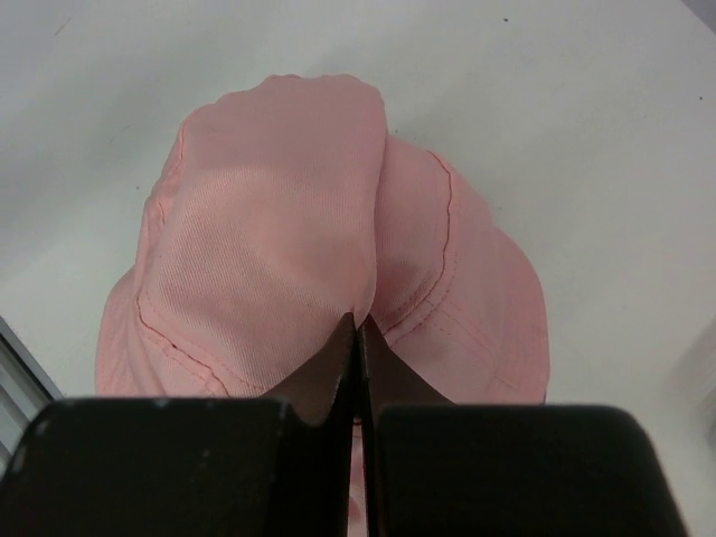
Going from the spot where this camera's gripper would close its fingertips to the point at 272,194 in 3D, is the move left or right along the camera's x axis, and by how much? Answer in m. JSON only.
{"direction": "left", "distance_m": 0.031}

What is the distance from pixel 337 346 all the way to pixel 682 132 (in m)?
0.47

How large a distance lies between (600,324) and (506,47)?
28.4 cm

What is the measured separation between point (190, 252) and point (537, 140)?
37.4 centimetres

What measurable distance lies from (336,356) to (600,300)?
381 mm

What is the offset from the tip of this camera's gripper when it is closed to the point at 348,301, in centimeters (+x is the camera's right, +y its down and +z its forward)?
(-0.4, -0.7, 0.2)

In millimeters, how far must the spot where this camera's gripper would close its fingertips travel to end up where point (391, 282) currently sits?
27

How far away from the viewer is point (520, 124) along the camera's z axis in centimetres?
42.2

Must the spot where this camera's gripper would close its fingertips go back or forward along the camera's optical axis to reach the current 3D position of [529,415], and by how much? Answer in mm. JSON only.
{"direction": "back", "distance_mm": 115}

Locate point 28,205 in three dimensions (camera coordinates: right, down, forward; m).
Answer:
(-0.319, -0.063, 0.413)

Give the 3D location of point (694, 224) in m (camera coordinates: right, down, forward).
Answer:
(0.318, -0.046, 0.415)

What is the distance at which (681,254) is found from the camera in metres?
0.41

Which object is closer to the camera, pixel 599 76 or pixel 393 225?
pixel 393 225

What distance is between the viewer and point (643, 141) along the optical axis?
0.42m

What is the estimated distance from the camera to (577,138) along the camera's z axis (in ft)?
1.38

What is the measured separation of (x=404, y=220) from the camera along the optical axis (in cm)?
17.4

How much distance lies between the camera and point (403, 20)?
431mm

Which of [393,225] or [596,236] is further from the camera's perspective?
[596,236]

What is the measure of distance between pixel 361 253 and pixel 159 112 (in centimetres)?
36.2

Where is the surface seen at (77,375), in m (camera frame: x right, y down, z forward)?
(-0.264, 0.096, 0.400)

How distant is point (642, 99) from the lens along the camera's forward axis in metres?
0.43

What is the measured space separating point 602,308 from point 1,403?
557mm

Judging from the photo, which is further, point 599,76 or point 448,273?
point 599,76

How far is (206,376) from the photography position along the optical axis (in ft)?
0.48

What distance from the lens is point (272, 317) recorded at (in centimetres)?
14.9
